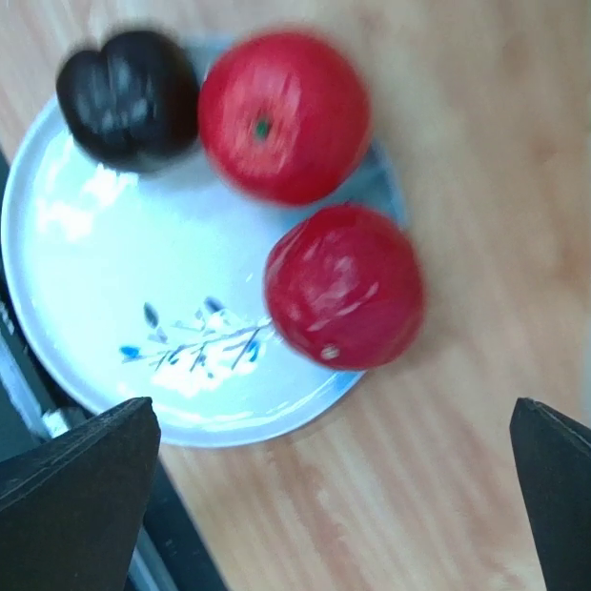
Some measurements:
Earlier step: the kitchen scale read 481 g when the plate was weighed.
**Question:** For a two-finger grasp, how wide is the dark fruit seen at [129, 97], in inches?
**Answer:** ~2.4 inches

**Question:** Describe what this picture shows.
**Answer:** Two red, round fruit-like items and a dark, lobed one sit on a pale plate with a blue leafy sprig design, with dark gripper fingers at the lower edges.

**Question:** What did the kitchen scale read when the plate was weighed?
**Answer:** The scale read 481 g.

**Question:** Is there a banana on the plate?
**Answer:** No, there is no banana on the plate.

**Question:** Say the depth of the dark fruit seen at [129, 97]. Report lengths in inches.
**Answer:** ~10.1 inches

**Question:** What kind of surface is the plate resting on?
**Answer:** A light wood-grain surface.

